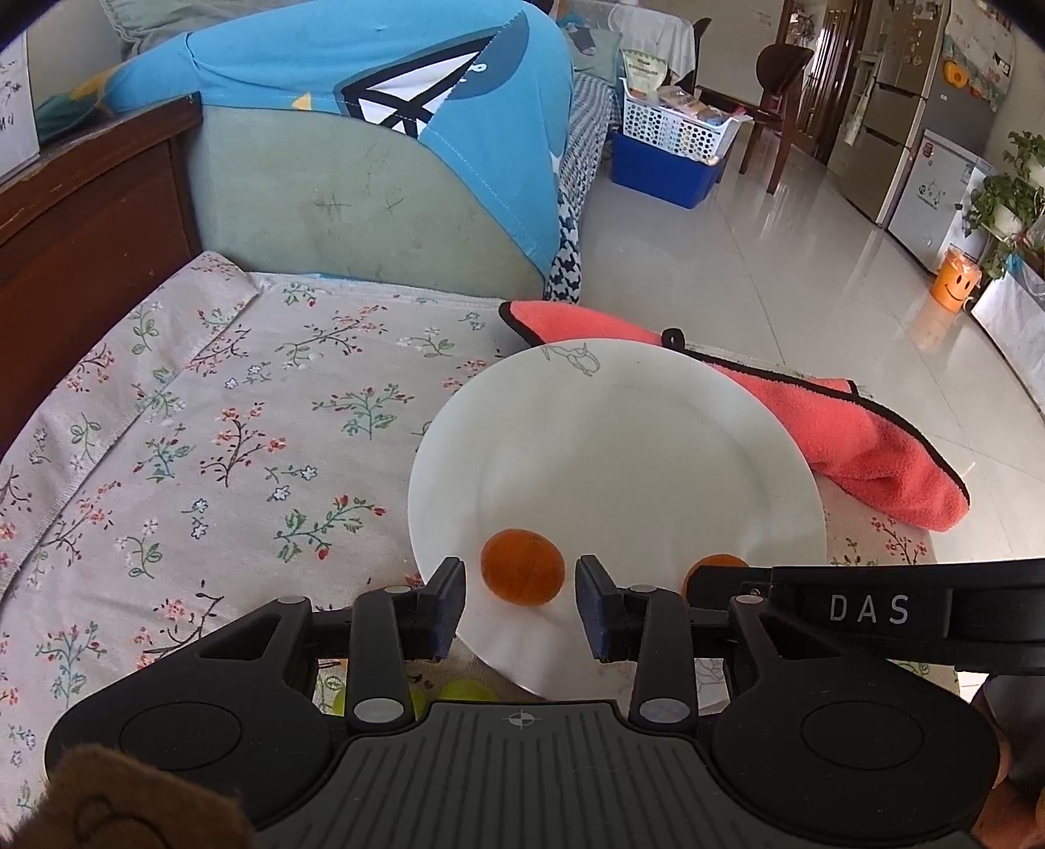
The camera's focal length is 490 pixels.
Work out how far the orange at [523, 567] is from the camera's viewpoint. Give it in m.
0.144m

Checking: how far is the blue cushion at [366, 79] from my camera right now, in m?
0.246m

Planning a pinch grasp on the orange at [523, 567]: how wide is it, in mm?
26mm

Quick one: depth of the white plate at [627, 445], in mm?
256mm

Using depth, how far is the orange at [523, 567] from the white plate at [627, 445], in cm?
13.0cm

